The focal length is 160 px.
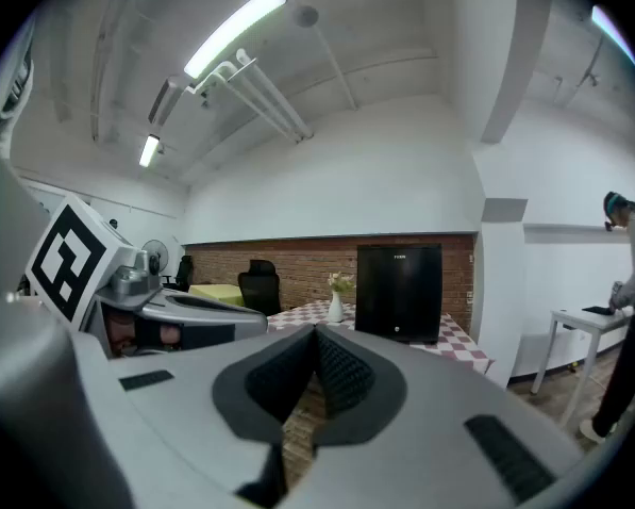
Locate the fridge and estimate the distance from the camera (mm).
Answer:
(400, 292), 711 mm

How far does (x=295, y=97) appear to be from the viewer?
150.1 cm

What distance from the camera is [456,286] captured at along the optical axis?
1147 millimetres

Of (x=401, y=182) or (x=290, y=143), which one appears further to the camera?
(x=290, y=143)

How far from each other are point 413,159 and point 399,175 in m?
0.225

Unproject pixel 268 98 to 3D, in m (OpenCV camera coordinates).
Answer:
(-0.603, -1.914, 1.430)

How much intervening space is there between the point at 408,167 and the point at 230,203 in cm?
271.4

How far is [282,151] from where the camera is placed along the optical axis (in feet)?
6.727

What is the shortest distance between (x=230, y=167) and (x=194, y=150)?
964 mm

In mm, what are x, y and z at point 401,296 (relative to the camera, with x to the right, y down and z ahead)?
(398, 203, 708)

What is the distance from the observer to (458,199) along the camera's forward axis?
1.067m

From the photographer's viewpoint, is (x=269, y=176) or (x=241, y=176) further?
(x=241, y=176)

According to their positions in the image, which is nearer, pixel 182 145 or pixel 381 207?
pixel 381 207

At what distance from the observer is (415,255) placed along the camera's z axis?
0.694m

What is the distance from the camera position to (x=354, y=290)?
153.9 centimetres

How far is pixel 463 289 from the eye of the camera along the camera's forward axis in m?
1.118

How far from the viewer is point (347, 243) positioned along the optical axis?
1.648m

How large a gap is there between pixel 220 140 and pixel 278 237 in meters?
2.215
